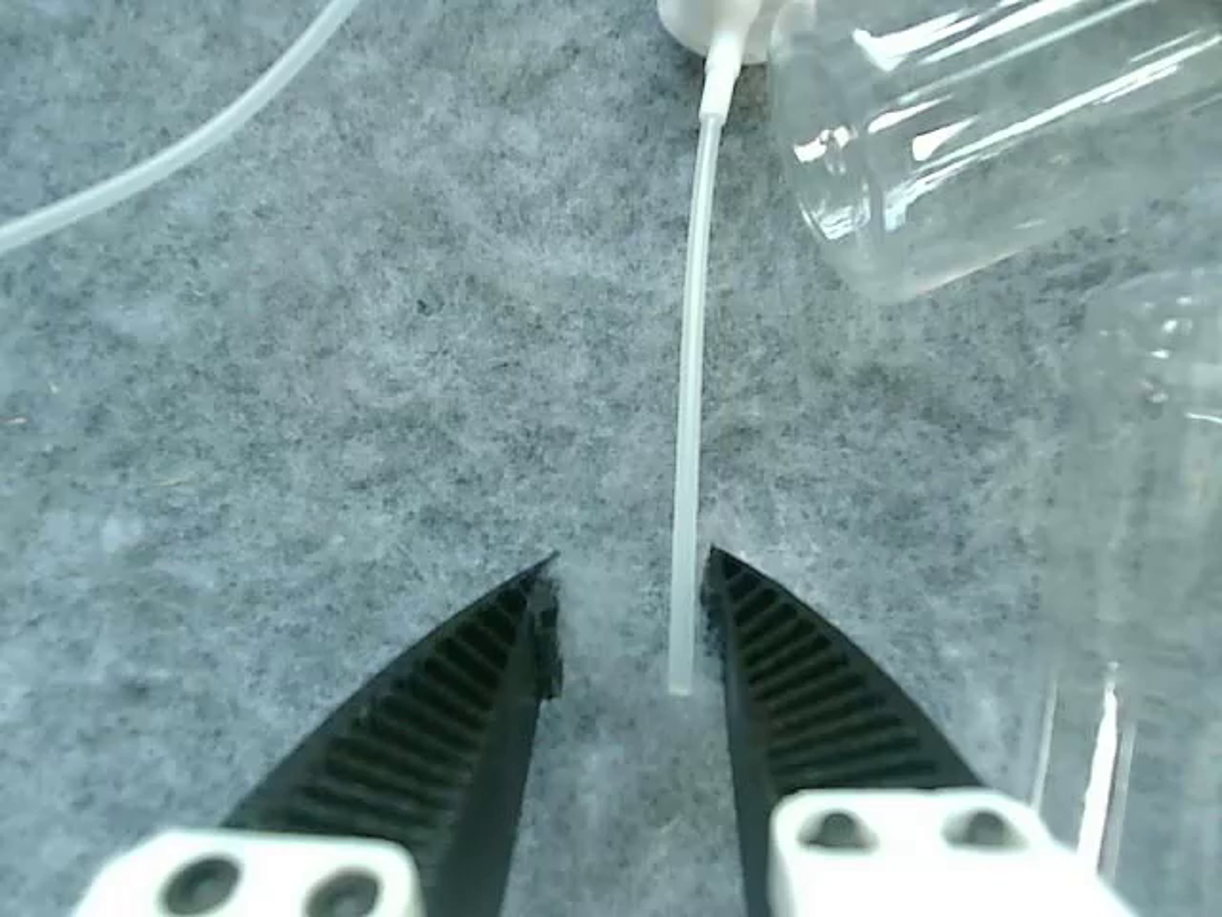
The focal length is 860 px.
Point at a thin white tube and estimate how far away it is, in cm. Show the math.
Position in the image: (684, 568)
Endpoints: (678, 694), (707, 116)
Size in the image = sqrt((707 - 678)**2 + (694 - 116)**2) = 579 px
Real size ~ 9.1 cm
Depth = focal length * real size / size in the image = 860 * 9.1 / 579 = 13.5 cm
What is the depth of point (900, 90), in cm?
13.6
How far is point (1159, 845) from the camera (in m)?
0.123
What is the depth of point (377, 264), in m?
0.140
